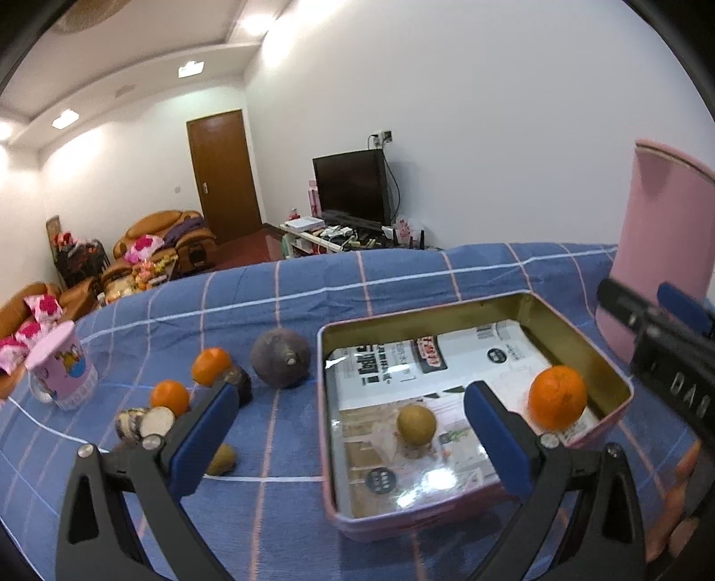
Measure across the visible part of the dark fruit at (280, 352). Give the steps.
Actual span: about 5.1 cm
Endpoints: (278, 389), (283, 327)
Span in pixels = sqrt((283 - 278)^2 + (389 - 327)^2) = 62 px
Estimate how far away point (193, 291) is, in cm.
28.8
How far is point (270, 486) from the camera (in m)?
0.14
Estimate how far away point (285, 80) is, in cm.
203.9
